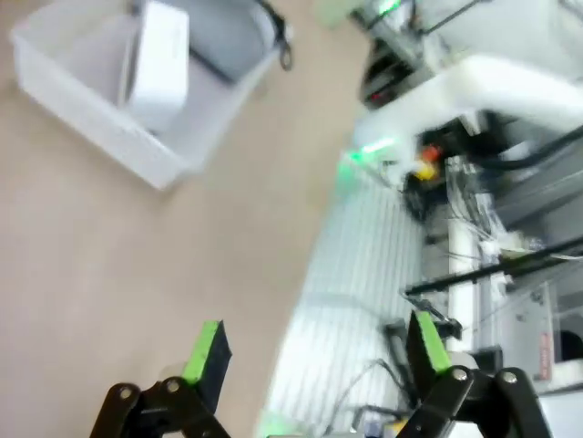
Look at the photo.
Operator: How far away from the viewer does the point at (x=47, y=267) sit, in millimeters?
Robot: roughly 214 mm
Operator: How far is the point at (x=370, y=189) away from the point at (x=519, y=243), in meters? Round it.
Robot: roughly 0.92 m
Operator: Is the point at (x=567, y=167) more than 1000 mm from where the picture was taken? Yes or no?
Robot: yes
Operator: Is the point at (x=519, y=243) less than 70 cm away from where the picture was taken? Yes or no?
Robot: no
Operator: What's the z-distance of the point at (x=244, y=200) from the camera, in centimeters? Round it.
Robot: roughly 37 cm
